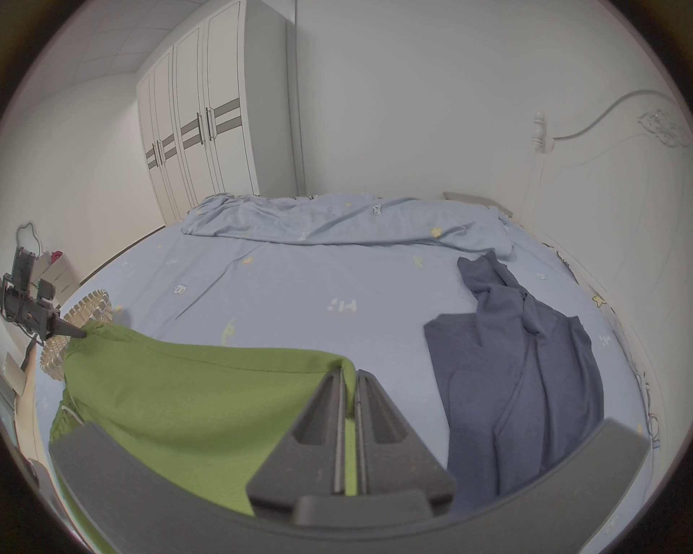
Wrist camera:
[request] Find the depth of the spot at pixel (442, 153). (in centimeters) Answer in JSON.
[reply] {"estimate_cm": 106.7}
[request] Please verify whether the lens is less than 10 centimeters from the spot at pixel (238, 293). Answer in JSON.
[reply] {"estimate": false}
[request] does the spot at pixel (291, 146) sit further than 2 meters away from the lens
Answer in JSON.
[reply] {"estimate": false}
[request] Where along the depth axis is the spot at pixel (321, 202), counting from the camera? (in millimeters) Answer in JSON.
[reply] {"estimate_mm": 682}
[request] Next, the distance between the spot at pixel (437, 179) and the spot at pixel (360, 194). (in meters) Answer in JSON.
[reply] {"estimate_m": 0.846}
